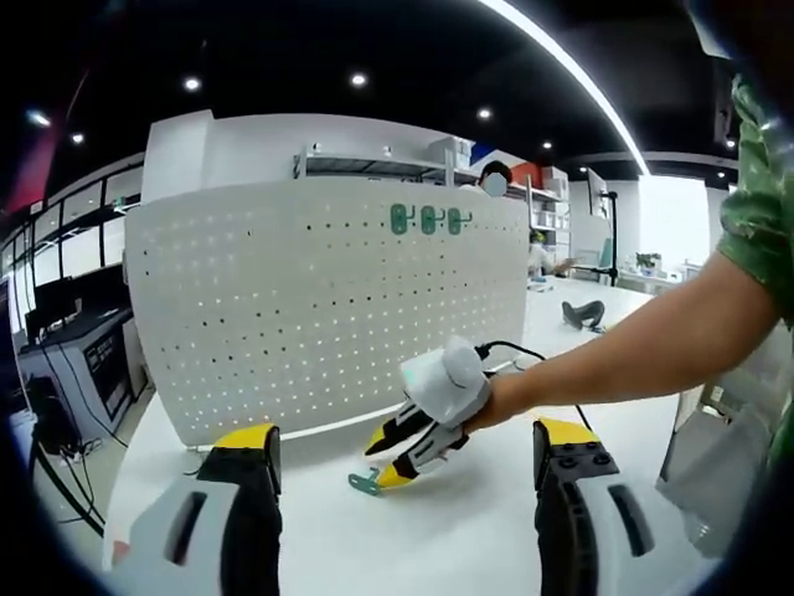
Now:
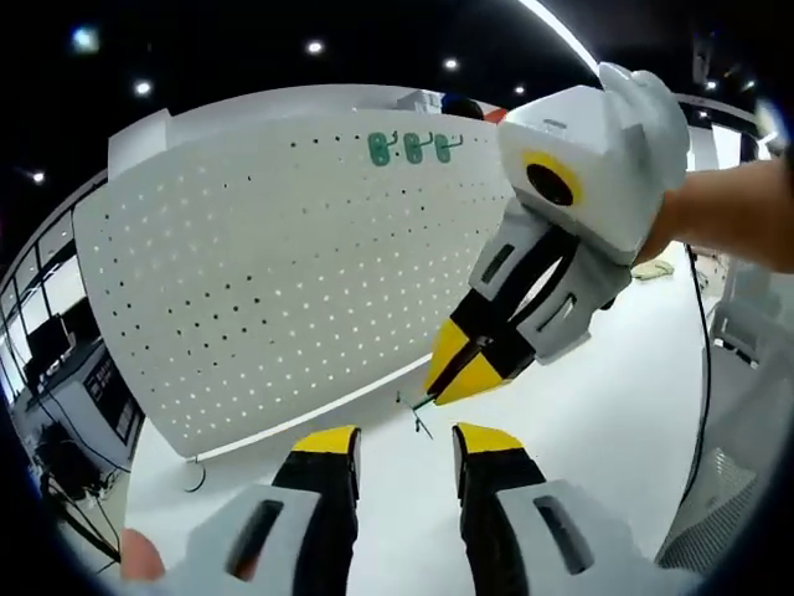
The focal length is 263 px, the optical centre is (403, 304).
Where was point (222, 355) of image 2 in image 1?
[243, 369]
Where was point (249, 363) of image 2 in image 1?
[265, 379]
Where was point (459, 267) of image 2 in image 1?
[454, 327]
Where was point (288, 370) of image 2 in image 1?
[295, 392]
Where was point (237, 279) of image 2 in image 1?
[267, 311]
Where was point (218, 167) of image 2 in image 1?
[263, 213]
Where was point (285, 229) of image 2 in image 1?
[312, 277]
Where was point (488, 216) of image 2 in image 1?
[487, 284]
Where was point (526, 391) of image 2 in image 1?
[495, 441]
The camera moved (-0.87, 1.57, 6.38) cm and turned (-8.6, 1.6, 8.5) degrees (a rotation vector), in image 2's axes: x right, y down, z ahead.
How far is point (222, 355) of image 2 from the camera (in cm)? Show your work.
Match in image 1: (243, 369)
Lens distortion: too large to triangulate
Estimated depth ≈ 24.2 cm
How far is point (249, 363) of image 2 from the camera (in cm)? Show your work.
Match in image 1: (265, 379)
Lens distortion: too large to triangulate
Estimated depth ≈ 26.2 cm
